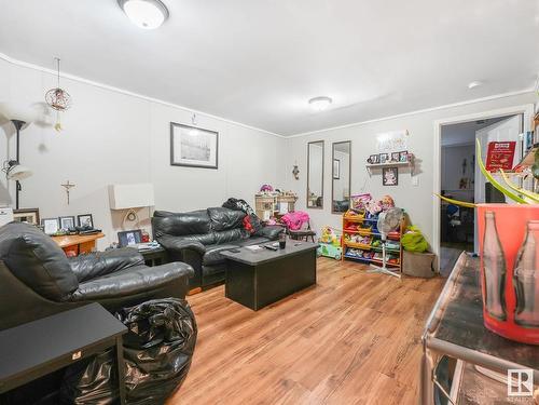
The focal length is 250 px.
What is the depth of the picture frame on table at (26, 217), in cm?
252.6
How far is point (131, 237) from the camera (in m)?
3.240
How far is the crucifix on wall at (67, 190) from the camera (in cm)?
286.9
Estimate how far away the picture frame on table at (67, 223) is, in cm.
282.4
